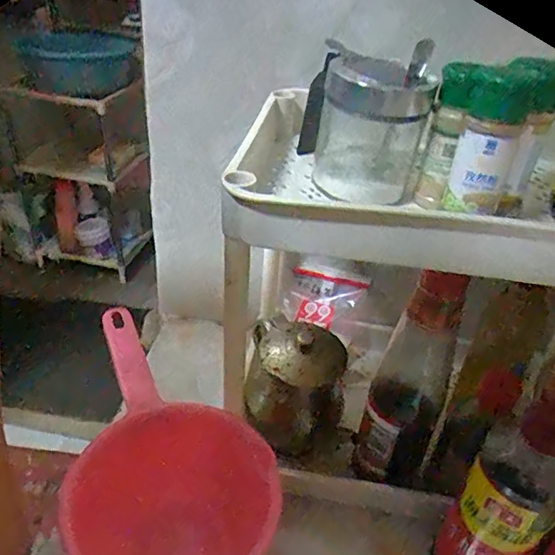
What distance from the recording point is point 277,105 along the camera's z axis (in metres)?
0.46

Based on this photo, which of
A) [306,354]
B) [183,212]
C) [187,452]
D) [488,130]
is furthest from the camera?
[183,212]

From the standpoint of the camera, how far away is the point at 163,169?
1.778 ft

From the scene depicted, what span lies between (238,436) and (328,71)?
0.29 meters

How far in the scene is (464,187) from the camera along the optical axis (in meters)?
0.35

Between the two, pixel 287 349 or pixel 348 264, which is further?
pixel 348 264

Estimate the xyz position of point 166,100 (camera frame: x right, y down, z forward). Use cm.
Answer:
(-10.8, -17.3, 50.0)

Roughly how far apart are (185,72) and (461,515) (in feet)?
1.47

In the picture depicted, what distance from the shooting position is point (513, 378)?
1.264ft

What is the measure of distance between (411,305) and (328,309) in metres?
0.19

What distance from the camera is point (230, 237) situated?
1.124ft

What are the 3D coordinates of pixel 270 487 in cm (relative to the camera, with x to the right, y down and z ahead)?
(-0.6, 16.6, 40.5)

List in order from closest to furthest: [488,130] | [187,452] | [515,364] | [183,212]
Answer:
1. [488,130]
2. [515,364]
3. [187,452]
4. [183,212]

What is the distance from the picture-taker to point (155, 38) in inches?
18.65

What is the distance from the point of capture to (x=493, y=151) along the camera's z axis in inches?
12.44

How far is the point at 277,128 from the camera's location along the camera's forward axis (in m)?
0.46

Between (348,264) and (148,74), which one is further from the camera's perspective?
(348,264)

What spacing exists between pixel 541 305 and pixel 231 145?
337 mm

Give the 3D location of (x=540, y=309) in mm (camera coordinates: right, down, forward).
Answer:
(167, 21, 325)

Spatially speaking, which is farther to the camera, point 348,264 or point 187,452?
point 348,264

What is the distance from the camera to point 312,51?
445 mm

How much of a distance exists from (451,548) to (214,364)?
0.32m

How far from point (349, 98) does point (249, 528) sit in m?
0.33
